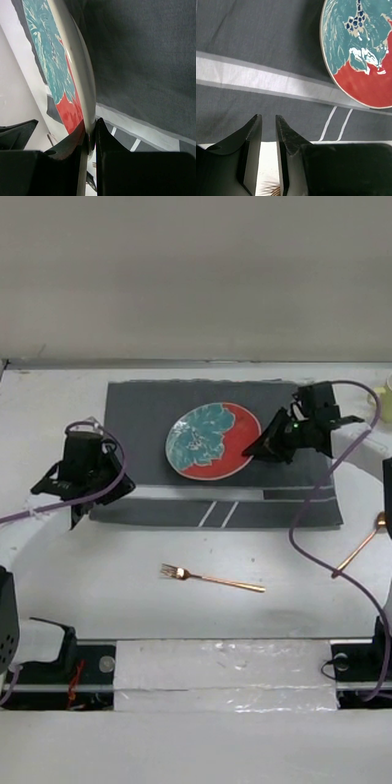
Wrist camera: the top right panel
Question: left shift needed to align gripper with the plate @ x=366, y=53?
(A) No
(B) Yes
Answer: A

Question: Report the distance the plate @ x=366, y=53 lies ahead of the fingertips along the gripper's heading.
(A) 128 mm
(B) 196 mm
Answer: A

